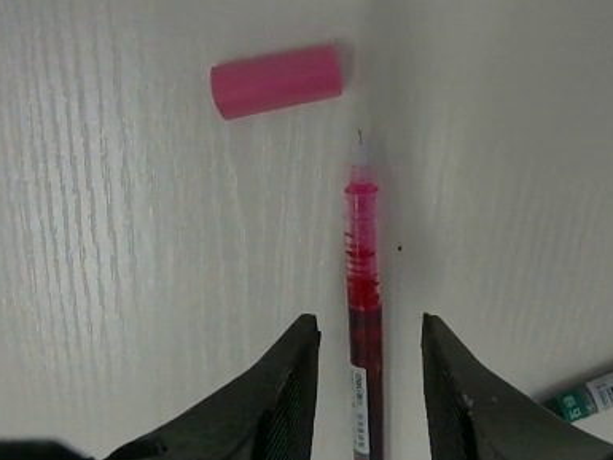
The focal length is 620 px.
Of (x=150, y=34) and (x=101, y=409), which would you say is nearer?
(x=150, y=34)

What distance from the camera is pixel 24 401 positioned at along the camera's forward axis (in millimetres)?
186

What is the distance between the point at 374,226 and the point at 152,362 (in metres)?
0.075

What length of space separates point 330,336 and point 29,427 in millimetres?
92

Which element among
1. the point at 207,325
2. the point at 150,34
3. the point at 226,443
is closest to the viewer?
the point at 226,443

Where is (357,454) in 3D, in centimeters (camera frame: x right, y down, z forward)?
(1.6, 6.8, 18.7)

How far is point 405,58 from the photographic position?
15.7 centimetres

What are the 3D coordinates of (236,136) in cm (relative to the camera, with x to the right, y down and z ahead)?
(-1.7, -2.4, 16.3)

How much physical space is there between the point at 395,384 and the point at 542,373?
0.152 feet

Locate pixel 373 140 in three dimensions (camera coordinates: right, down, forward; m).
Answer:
(0.018, -0.023, 0.163)

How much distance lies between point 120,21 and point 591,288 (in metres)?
0.147

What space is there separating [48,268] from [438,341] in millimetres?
108

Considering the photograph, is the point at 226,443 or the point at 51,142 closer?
the point at 226,443

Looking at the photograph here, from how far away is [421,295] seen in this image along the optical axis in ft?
0.581

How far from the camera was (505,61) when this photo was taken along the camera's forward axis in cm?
15.7

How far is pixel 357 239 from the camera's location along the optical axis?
166 mm

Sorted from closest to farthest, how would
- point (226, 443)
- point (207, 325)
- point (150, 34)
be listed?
1. point (226, 443)
2. point (150, 34)
3. point (207, 325)

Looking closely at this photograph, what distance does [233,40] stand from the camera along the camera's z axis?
15.5cm

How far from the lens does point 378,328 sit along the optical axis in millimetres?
173

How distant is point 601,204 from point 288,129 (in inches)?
3.55

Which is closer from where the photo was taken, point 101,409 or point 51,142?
point 51,142

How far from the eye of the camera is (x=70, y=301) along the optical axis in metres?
0.176

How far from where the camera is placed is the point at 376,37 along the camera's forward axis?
0.155 metres
